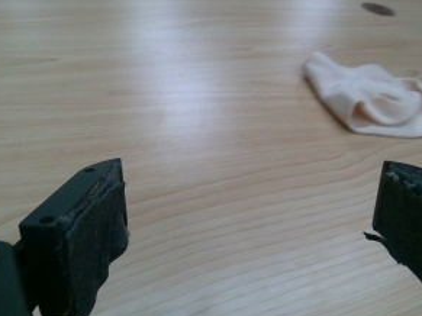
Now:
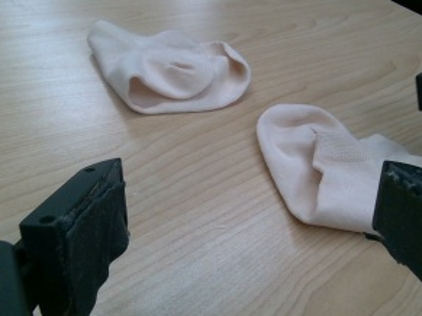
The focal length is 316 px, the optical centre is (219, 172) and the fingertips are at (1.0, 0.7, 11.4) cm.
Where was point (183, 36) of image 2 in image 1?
[382, 71]
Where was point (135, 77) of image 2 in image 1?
[360, 102]
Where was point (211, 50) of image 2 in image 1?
[403, 85]
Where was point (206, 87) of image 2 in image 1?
[409, 118]
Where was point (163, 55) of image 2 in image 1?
[370, 86]
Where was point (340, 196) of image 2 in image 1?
out of view
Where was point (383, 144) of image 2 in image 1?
out of view
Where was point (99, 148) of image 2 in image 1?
[327, 154]
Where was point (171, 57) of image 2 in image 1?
[379, 88]
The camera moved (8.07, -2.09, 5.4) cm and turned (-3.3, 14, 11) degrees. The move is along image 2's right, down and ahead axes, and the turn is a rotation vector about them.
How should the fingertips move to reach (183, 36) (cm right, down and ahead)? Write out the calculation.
Same point in image 1: (382, 71)
Lens distortion: small
With the camera's turn undone = (382, 71) rotated by (3.3, -14, -11) degrees = (275, 39)
Disparity in x = 275 - 183 = 92 px
Pixels from centre = 275 - 219 = 56 px
Depth = (focal length · move right - pixels from centre · move ahead) / disparity = (316 · 8.07 - 56 · 5.4) / 92 = (2550.12 - 302.4) / 92 = 2247.72 / 92 = 24.4 cm
Right of the camera = (x - centre x) · depth / focal length = (183 - 219) · 24.4 / 316 = -2.8 cm
Down from the camera = (y - centre y) · depth / focal length = (36 - 172) · 24.4 / 316 = -10.5 cm
Offset = (right, down, depth) - fingertips = (-2.8, -10.5, 24.4) - (1.0, 0.7, 11.4) = (-3.8, -11.2, 13.0) cm
If I closed now, would that point be between the fingertips? no
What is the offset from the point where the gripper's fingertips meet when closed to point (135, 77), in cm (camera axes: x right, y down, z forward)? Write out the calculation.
Same point in image 1: (360, 102)
Lens distortion: small
With the camera's turn undone = (360, 102) rotated by (3.3, -14, -11) degrees = (261, 71)
Disparity in x = 261 - 135 = 126 px
Pixels from centre = 261 - 219 = 42 px
Depth = (focal length · move right - pixels from centre · move ahead) / disparity = (316 · 8.07 - 42 · 5.4) / 126 = (2550.12 - 226.8) / 126 = 2323.32 / 126 = 18.4 cm
Right of the camera = (x - centre x) · depth / focal length = (135 - 219) · 18.4 / 316 = -4.9 cm
Down from the camera = (y - centre y) · depth / focal length = (77 - 172) · 18.4 / 316 = -5.5 cm
Offset = (right, down, depth) - fingertips = (-4.9, -5.5, 18.4) - (1.0, 0.7, 11.4) = (-5.9, -6.2, 7.0) cm
If I closed now, would that point be between the fingertips? no
